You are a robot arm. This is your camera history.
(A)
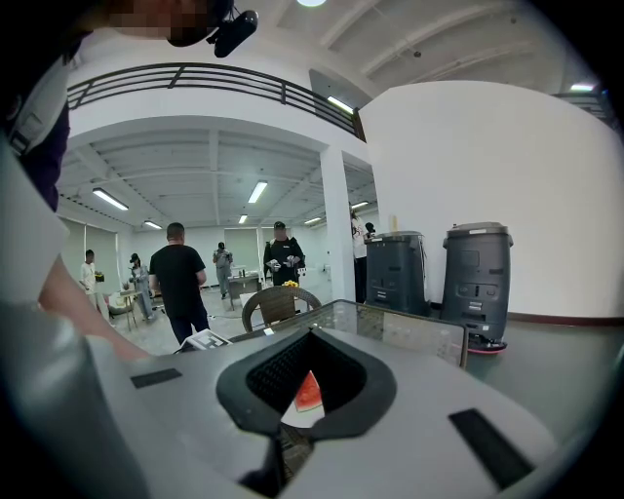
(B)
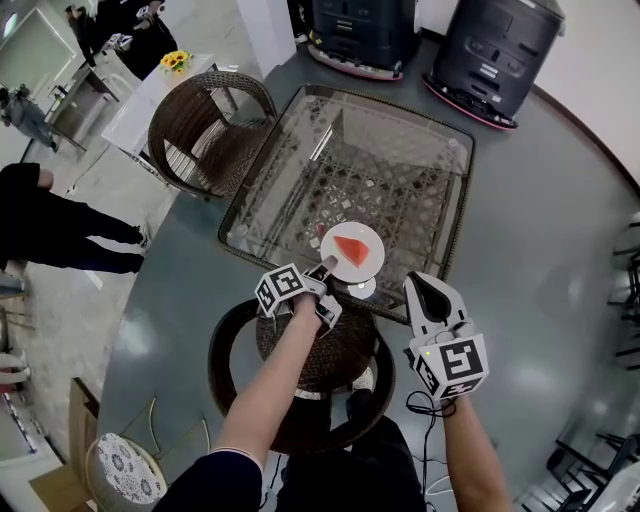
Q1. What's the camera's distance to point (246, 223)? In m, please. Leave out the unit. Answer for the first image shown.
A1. 4.73

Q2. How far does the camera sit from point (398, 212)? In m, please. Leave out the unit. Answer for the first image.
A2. 1.87

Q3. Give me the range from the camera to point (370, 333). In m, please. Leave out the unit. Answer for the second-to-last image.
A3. 0.45

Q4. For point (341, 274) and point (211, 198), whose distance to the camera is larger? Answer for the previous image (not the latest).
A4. point (211, 198)

